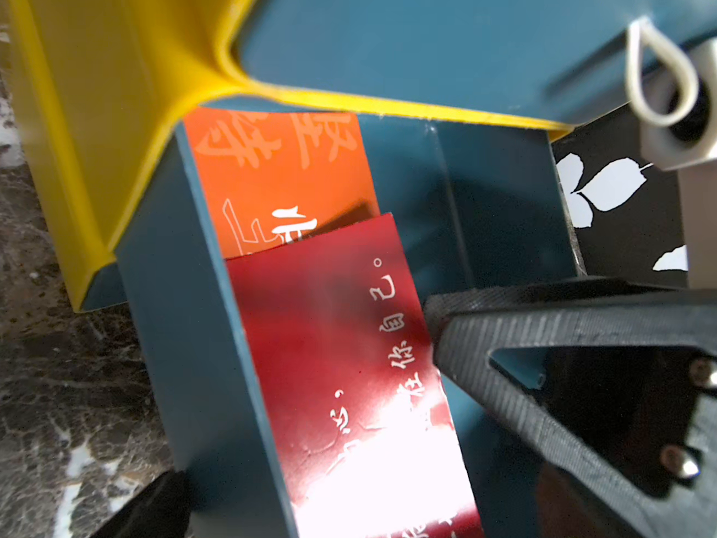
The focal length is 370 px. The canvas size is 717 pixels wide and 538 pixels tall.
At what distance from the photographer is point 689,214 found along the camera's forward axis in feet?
0.405

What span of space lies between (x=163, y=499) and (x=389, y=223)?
9.7 centimetres

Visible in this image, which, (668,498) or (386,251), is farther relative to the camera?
(386,251)

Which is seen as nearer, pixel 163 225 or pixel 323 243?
pixel 163 225

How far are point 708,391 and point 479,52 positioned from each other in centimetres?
8.8

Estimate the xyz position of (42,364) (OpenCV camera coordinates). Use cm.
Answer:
(-12.4, 3.5, 14.5)

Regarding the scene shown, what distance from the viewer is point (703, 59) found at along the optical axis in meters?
0.093

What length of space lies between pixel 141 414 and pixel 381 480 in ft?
0.367

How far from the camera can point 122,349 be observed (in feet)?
0.535

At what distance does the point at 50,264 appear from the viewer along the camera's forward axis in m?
0.155

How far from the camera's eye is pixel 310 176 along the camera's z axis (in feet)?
0.420

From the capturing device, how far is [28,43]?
0.320 feet

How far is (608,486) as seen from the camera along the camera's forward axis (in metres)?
0.087

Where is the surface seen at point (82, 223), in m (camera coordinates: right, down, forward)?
(-0.075, -0.011, 0.101)

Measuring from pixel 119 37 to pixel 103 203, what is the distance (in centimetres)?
4.3

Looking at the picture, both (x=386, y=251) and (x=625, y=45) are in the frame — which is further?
(x=386, y=251)

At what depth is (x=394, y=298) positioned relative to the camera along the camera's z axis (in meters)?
0.128

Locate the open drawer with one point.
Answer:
(192,354)
